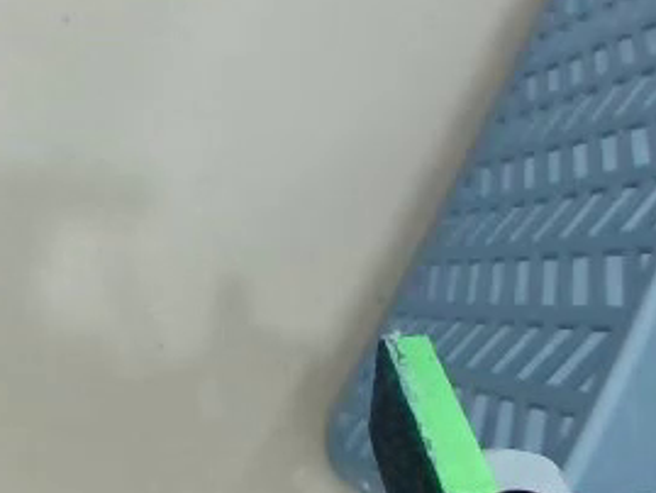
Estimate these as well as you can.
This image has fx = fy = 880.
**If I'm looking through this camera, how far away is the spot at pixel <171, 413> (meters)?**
Roughly 0.250m from the viewpoint.

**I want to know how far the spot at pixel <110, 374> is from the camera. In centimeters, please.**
Estimated at 24.4cm.

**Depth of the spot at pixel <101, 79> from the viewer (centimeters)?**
24.3cm.

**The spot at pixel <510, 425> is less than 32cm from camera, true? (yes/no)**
Yes

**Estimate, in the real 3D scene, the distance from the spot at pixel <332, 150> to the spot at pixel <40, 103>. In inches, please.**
Estimated: 3.5in.

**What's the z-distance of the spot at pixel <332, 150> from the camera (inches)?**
The depth is 10.6in.

